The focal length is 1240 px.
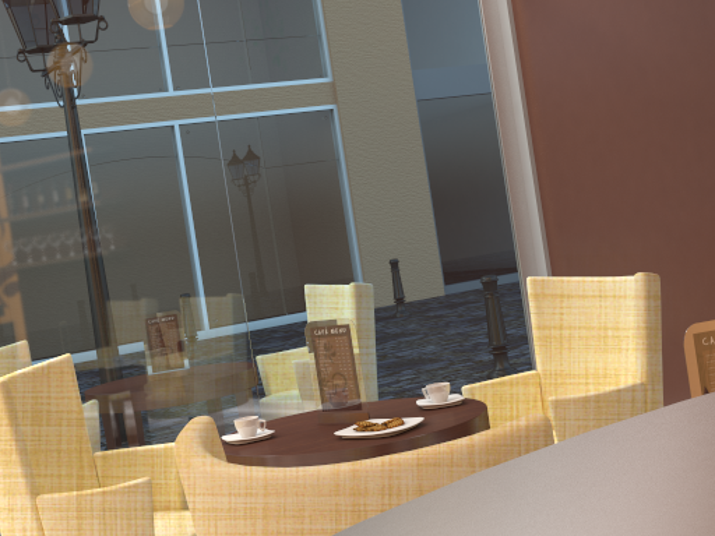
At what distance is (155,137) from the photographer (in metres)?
5.52

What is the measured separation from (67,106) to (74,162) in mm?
245

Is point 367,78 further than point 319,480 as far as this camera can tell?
Yes

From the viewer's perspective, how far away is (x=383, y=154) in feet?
19.9

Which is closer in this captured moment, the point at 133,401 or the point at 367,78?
the point at 133,401

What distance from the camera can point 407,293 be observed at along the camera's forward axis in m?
6.09

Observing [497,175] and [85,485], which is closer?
[85,485]

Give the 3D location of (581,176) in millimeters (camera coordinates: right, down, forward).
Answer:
(1091, -446, 6058)

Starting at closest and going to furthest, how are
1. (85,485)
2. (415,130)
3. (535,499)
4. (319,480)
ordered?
1. (535,499)
2. (319,480)
3. (85,485)
4. (415,130)

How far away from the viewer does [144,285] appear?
5.47m

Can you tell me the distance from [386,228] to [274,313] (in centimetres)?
73

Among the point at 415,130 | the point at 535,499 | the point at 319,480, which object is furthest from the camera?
the point at 415,130

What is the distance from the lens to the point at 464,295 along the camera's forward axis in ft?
20.5

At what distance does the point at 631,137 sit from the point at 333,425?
2437 millimetres

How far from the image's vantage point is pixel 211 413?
5599mm

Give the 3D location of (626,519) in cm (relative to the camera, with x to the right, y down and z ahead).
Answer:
(16, 15, 75)

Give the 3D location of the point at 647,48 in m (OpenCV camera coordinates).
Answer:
(1.28, -0.98, 5.51)

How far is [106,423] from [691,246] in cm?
267

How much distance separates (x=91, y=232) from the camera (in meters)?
5.37

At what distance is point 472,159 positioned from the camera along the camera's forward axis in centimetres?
630

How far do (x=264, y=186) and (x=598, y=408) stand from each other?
2359mm

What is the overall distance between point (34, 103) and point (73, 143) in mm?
234

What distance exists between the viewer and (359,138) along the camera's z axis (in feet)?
19.7
